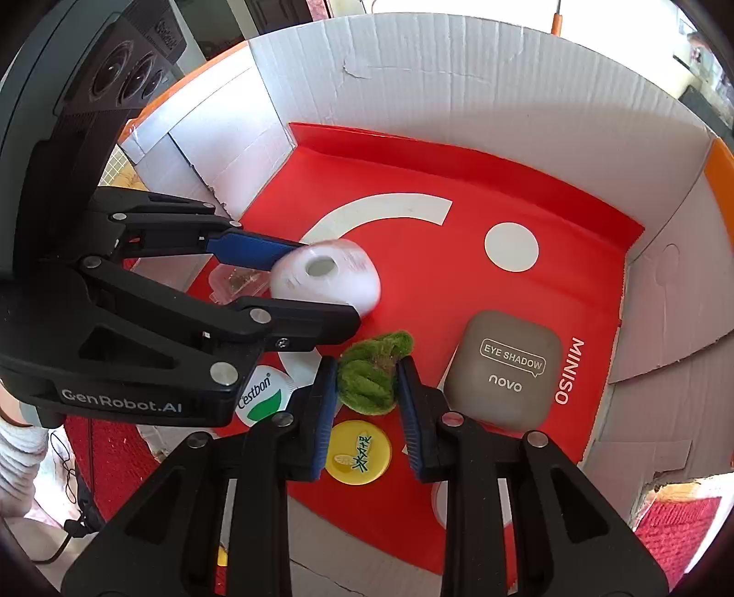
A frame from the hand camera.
From the viewpoint, point (359, 436) is farther than point (512, 445) by approximately 4.4 centimeters.
The camera sees point (431, 328) at a depth of 13.8 centimeters.
The estimated depth of point (378, 323) from the camera is 14.5 centimeters.
Of point (255, 139) and point (366, 398), nearest the camera position is point (366, 398).
The real-world distance between point (512, 445) and point (431, 328) is approximately 7.8 centimeters.
A straight line from point (586, 303) to point (255, 139) would be 25.0 centimeters long.
The camera's distance to point (586, 303) comes out to 11.9 centimeters.
